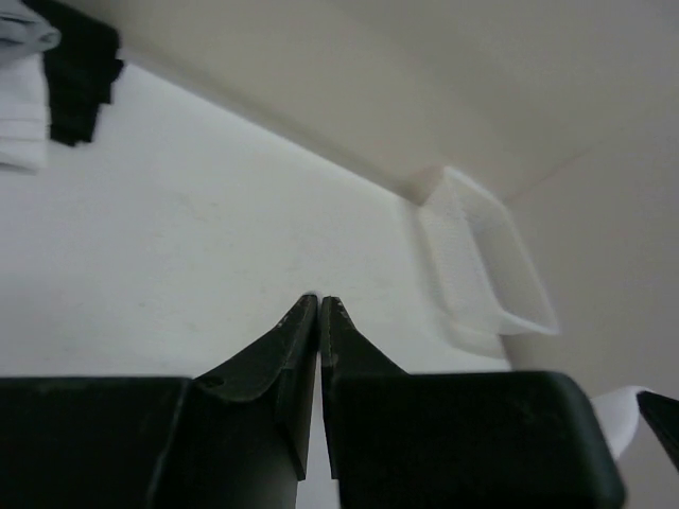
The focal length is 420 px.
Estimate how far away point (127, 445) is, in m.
0.030
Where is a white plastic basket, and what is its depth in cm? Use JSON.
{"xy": [491, 301], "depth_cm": 69.0}
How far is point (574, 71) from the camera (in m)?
0.688
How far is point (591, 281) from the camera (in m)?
0.793
